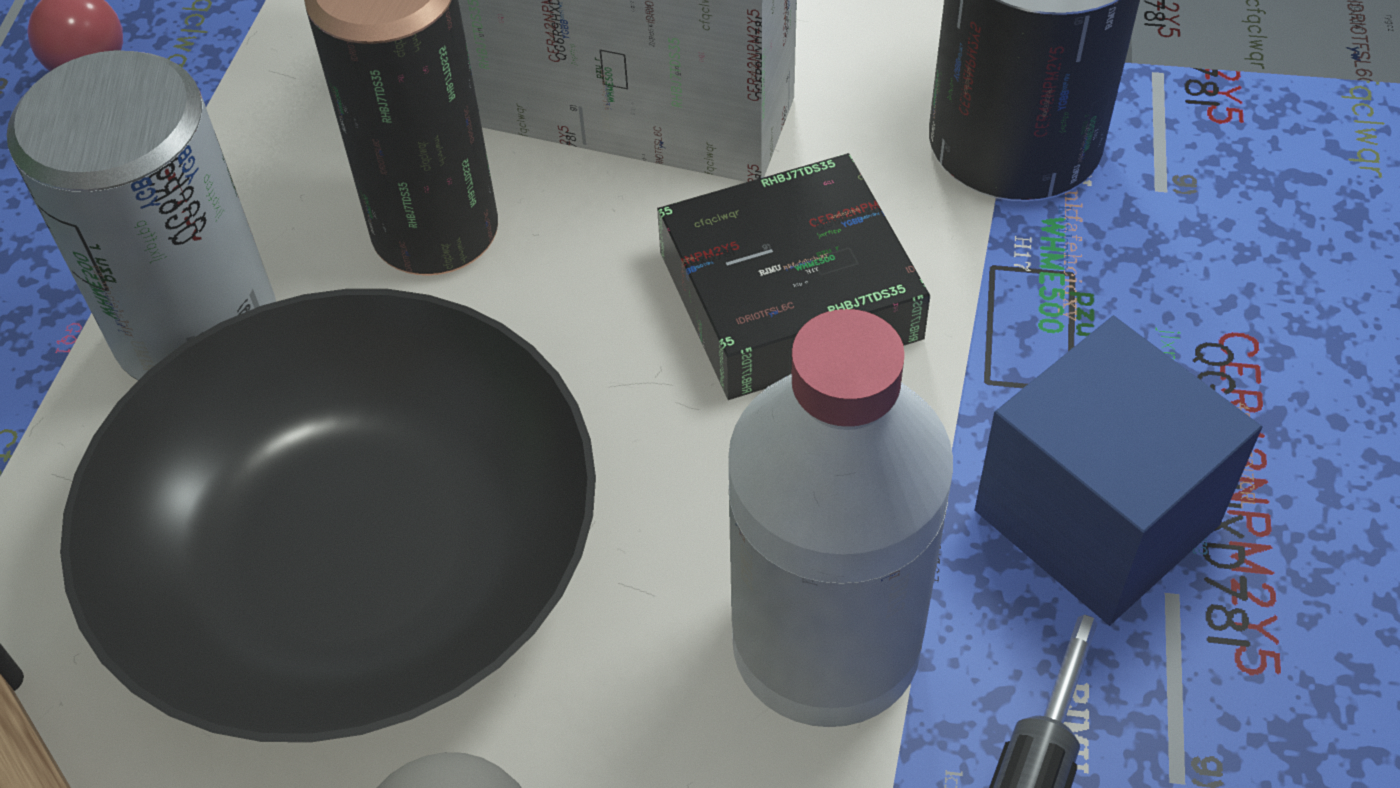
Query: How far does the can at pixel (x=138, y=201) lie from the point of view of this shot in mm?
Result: 569 mm
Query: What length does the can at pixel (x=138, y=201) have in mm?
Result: 106 mm
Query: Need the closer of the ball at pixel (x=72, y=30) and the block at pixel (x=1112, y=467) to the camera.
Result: the block
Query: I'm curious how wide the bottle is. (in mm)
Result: 63 mm
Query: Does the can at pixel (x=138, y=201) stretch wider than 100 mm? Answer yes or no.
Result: no
